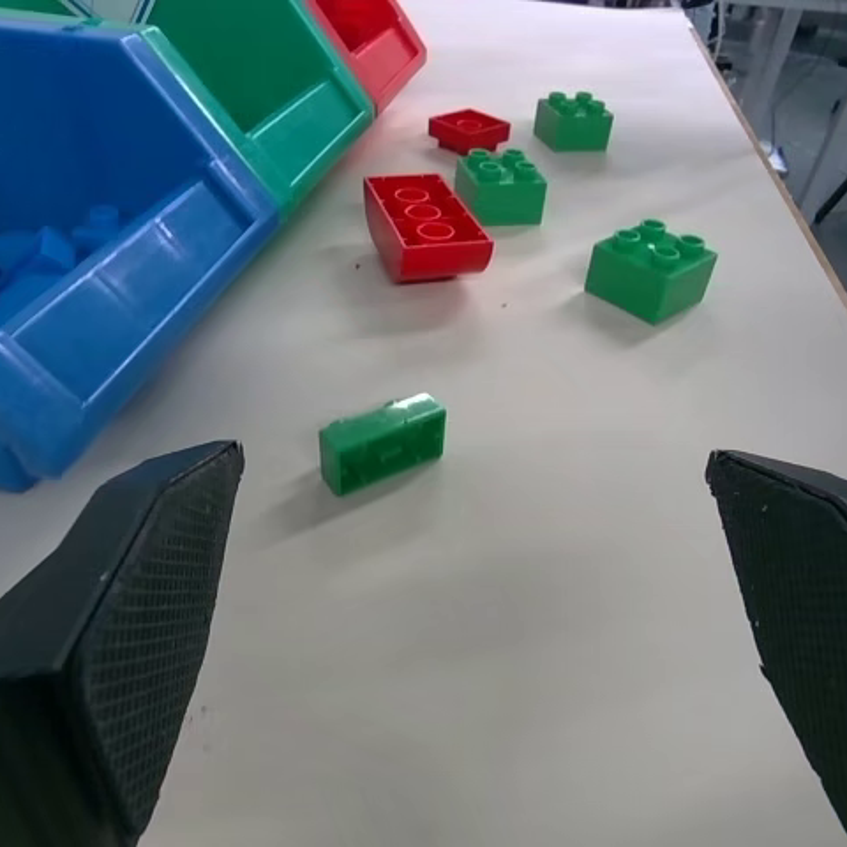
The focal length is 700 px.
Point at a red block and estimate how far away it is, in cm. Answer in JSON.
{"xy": [466, 131], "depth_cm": 35.1}
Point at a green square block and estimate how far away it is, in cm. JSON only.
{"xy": [390, 440], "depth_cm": 17.1}
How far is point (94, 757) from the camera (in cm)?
6.0
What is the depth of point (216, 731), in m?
0.12
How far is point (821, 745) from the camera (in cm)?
7.4
